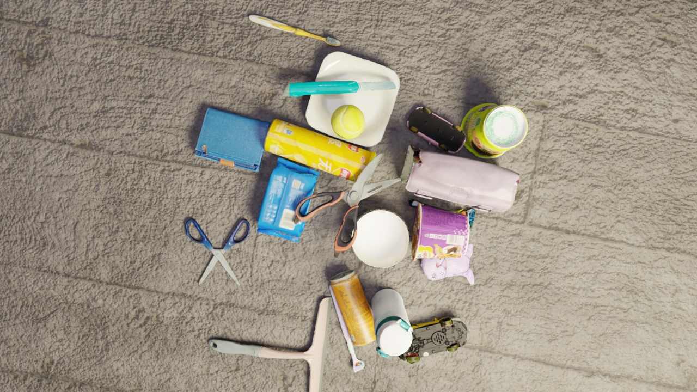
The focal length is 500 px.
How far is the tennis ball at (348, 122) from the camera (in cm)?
95.1
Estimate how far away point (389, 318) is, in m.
0.89
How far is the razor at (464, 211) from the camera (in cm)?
101.6
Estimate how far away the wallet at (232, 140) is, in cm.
100.6
